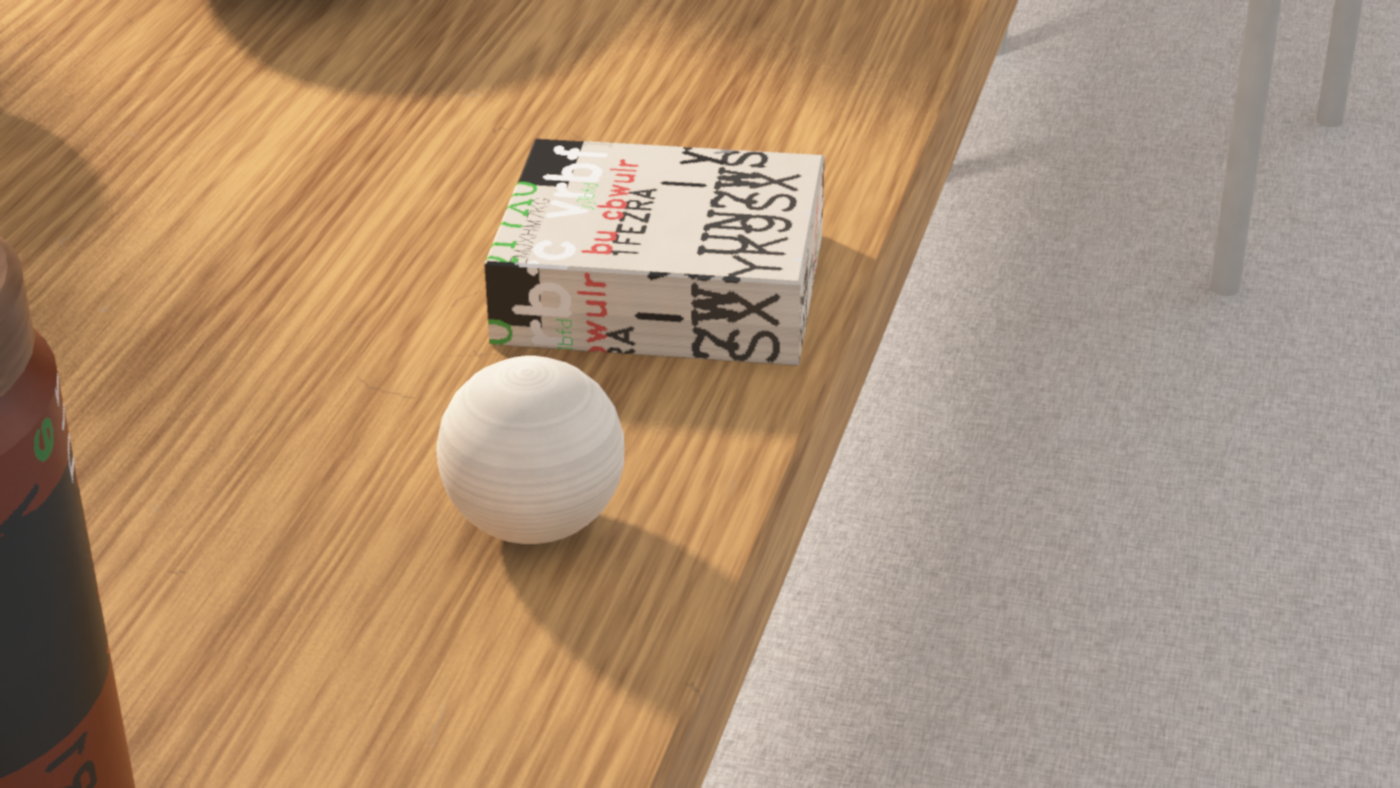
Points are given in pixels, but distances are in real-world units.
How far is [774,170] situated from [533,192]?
66 mm

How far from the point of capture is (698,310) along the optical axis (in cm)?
60.3

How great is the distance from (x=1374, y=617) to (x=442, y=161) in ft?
4.287

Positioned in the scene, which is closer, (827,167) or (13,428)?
(13,428)

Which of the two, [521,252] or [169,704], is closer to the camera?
[169,704]

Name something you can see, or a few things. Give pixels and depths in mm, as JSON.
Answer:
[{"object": "ball", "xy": [530, 450], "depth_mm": 521}]

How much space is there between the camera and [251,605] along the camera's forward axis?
53.0cm

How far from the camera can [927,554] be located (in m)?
1.906

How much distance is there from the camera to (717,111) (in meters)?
0.727

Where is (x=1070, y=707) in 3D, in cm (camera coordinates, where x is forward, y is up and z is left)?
(175.3, -23.1, -27.3)

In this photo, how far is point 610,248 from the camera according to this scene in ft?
1.998

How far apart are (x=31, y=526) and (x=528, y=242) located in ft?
0.853

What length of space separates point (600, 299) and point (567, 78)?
6.32 inches

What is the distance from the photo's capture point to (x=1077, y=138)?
2.491 metres

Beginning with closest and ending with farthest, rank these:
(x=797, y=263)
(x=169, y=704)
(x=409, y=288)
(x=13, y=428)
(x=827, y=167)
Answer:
(x=13, y=428)
(x=169, y=704)
(x=797, y=263)
(x=409, y=288)
(x=827, y=167)

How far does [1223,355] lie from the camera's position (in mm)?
2146

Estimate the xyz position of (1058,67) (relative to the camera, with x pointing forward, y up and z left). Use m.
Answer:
(2.630, 0.361, -0.397)

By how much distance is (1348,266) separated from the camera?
227.4cm
